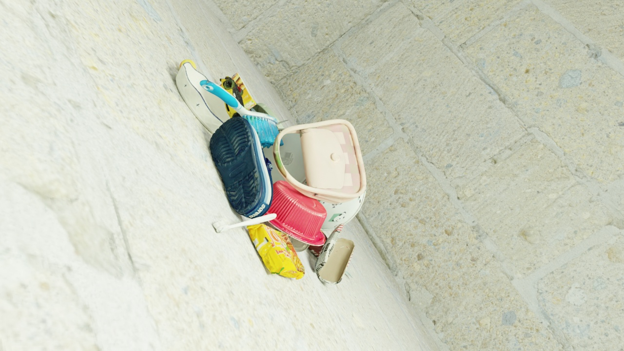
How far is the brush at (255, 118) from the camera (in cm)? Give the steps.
Edges: (206, 79), (272, 145)
True span across the view ≈ 20.8 cm
Span in the image = √((272 − 206)² + (145 − 79)²) = 93 px
Focal length ≈ 450 px
Distance = focal length × true span / span in the image = 450 × 20.8 / 93 = 100.6 cm
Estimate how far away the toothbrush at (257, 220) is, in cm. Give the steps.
Edges: (213, 228), (276, 214)
True span across the view ≈ 10.8 cm
Span in the image = √((276 − 213)² + (228 − 214)²) = 65 px
Distance = focal length × true span / span in the image = 450 × 10.8 / 65 = 74.8 cm
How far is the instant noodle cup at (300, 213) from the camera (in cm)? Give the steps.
Edges: (270, 206), (325, 239)
True span across the view ≈ 14.2 cm
Span in the image = √((325 − 270)² + (239 − 206)²) = 64 px
Distance = focal length × true span / span in the image = 450 × 14.2 / 64 = 99.8 cm
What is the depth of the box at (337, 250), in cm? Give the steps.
Edges: (343, 225), (320, 280)
True span across the view ≈ 14.8 cm
Span in the image = √((343 − 320)² + (280 − 225)²) = 60 px
Distance = focal length × true span / span in the image = 450 × 14.8 / 60 = 111.0 cm
